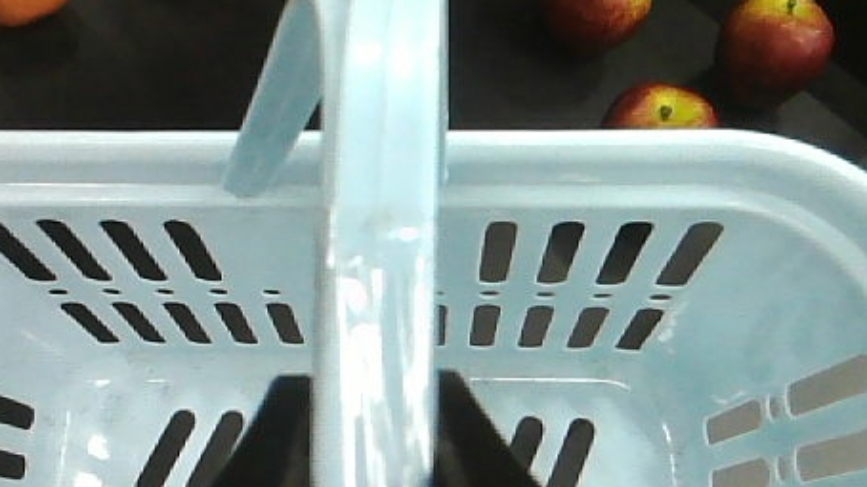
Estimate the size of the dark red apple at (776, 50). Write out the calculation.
Actual size ≈ 7.0 cm
Edges: (739, 3), (804, 85)
Size in pixels = √((804 − 739)² + (85 − 3)²) = 105 px
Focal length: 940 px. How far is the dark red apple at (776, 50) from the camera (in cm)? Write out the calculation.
Depth = focal length × actual size ÷ size in pixels = 940 × 7.0 ÷ 105 = 62.7 cm
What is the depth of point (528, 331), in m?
0.317
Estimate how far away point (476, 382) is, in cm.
34.5
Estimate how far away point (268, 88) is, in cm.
17.6
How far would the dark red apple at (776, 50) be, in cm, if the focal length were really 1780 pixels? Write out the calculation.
Depth = focal length × actual size ÷ size in pixels = 1780 × 7.0 ÷ 105 = 118.7 cm
